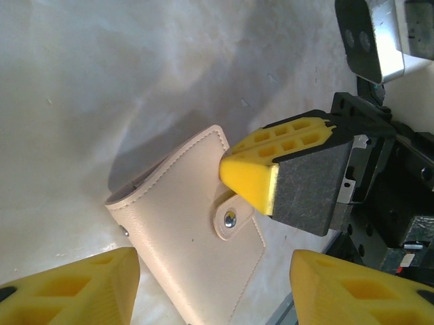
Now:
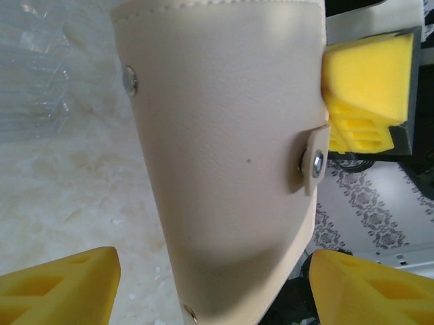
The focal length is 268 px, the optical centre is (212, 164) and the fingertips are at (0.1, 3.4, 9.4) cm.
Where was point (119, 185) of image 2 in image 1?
[283, 40]
